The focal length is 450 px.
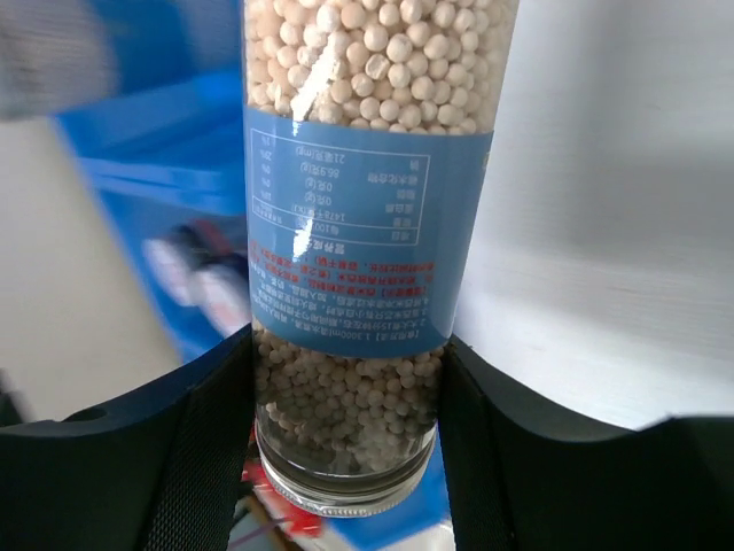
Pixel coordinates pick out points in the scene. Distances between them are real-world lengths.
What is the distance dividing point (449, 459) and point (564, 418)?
47 mm

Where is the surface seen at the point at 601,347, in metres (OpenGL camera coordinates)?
(0.127, -0.035, -0.242)

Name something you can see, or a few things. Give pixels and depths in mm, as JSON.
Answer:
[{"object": "blue-and-white label", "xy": [367, 219], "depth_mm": 93}]

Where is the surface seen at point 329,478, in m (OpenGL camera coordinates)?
(-0.011, -0.055, -0.126)

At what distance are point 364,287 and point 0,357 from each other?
0.867 m

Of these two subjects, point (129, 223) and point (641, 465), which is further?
point (129, 223)

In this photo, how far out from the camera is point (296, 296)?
0.105 m

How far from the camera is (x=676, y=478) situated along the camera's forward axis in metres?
0.036

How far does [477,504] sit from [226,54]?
0.991ft

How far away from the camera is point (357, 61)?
0.083 m

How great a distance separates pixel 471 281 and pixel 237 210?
0.150 metres

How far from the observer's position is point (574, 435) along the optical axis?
0.197 ft

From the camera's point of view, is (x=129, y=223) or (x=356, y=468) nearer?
(x=356, y=468)

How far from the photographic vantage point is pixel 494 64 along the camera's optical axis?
0.299 ft

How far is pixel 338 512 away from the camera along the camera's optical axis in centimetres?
12.8

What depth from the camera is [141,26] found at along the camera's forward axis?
24.7 cm

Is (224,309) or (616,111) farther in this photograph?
(224,309)

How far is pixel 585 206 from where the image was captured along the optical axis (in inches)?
8.19
